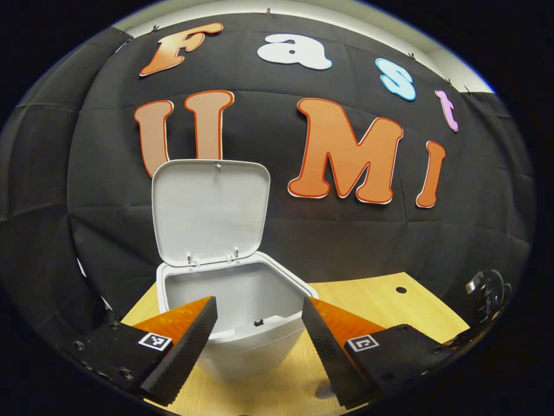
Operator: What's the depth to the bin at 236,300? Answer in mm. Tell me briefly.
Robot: The camera is separated from the bin at 236,300 by 424 mm.
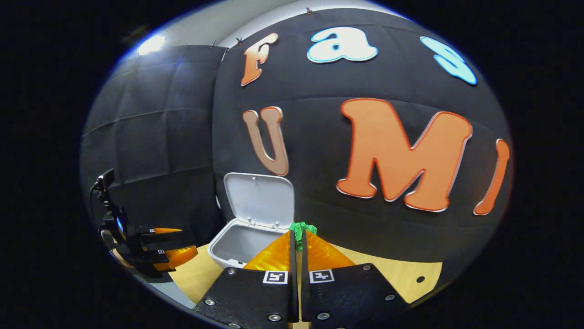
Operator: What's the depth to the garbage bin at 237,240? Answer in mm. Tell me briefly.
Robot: The camera is separated from the garbage bin at 237,240 by 463 mm.
